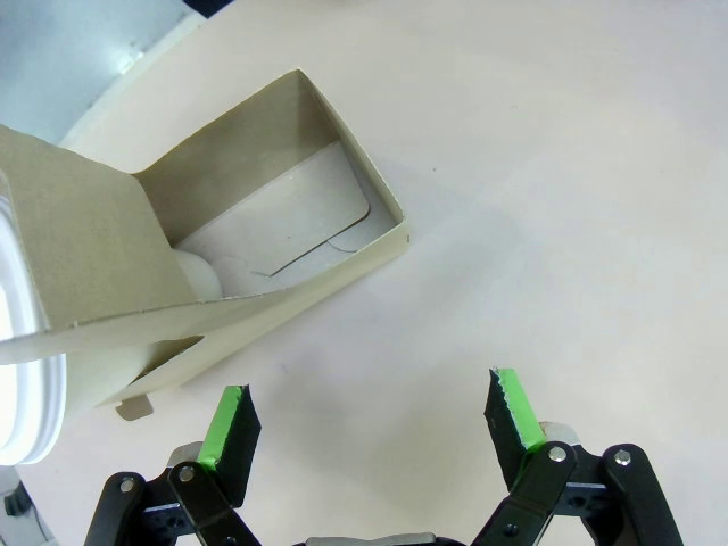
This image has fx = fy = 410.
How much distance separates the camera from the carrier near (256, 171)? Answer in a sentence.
Seen from the camera, the carrier near (256, 171) lies at a depth of 23.4 cm.
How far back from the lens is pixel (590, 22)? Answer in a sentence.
Pixel (590, 22) has a depth from the camera of 23.2 cm.
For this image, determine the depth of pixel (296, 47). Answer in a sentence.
Seen from the camera, pixel (296, 47) lies at a depth of 26.1 cm.
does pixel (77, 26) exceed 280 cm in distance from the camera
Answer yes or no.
No
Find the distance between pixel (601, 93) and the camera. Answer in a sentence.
In camera coordinates, pixel (601, 93) has a depth of 22.8 cm.
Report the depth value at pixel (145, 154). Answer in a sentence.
The depth at pixel (145, 154) is 27.2 cm.
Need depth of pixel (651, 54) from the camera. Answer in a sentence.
Along the camera's viewing axis, pixel (651, 54) is 22.4 cm out.
